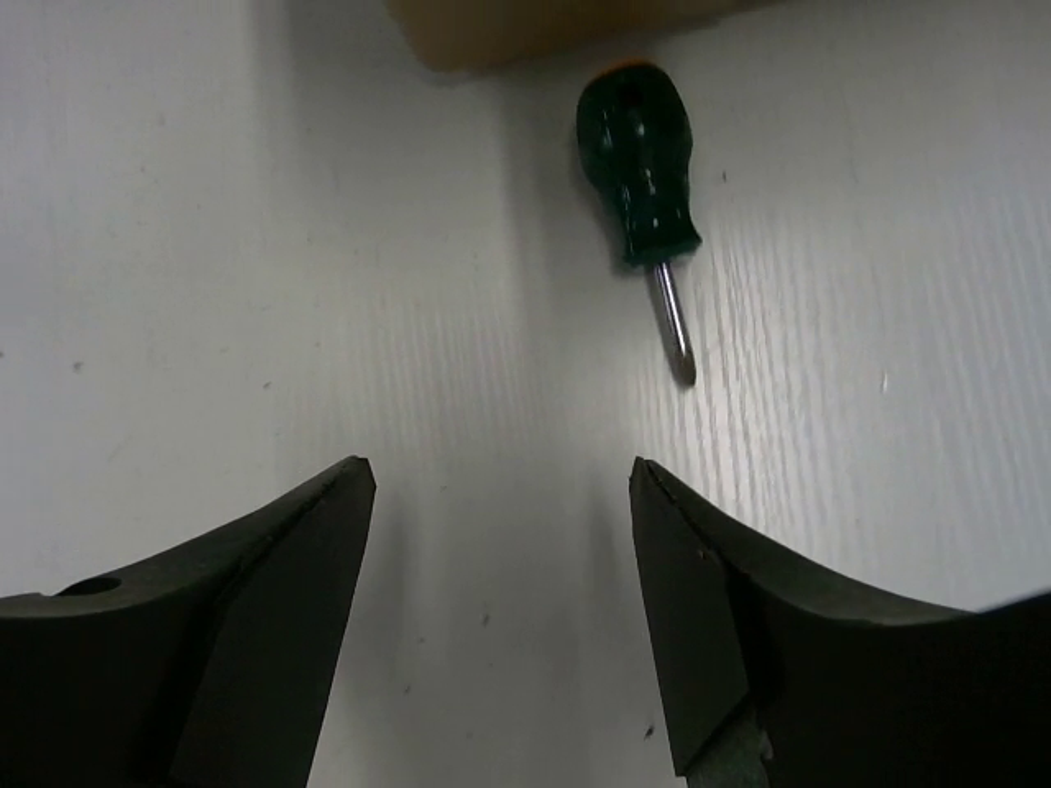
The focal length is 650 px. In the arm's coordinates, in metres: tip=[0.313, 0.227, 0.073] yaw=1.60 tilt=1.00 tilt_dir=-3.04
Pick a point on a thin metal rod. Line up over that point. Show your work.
Thin metal rod: pixel (680, 352)
Going straight down, the gripper lands at: (527, 475)
Gap right in the picture ≈ 0.049 m
Gap up in the picture ≈ 0.040 m
Picture right, in the arm's axes = (cos(yaw), sin(yaw)) = (cos(1.60), sin(1.60)) = (-0.029, 1.000)
Picture up, in the arm's axes = (-sin(yaw), cos(yaw)) = (-1.000, -0.029)
Move = gap right × picture right + gap up × picture up = 0.049 × (-0.029, 1.000) + 0.040 × (-1.000, -0.029) = (-0.041, 0.048) m
Target = tip + move = (0.313, 0.227) + (-0.041, 0.048) = (0.272, 0.275) m
Length of the move = √((-0.041)² + 0.048²) = 0.063 m
Already lined up (within 0.02 m)? 0.063 ≥ 0.02, so no
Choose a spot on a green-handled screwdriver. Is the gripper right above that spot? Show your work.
Green-handled screwdriver: pixel (633, 123)
Going straight down, the gripper lands at: (527, 475)
Gap right in the picture ≈ 0.033 m
Gap up in the picture ≈ 0.103 m
Picture right, in the arm's axes = (cos(yaw), sin(yaw)) = (cos(1.60), sin(1.60)) = (-0.029, 1.000)
Picture up, in the arm's axes = (-sin(yaw), cos(yaw)) = (-1.000, -0.029)
Move = gap right × picture right + gap up × picture up = 0.033 × (-0.029, 1.000) + 0.103 × (-1.000, -0.029) = (-0.104, 0.030) m
Target = tip + move = (0.313, 0.227) + (-0.104, 0.030) = (0.209, 0.257) m
Length of the move = √((-0.104)² + 0.030²) = 0.108 m
Lined up (within 0.02 m)? 0.108 ≥ 0.02, so no
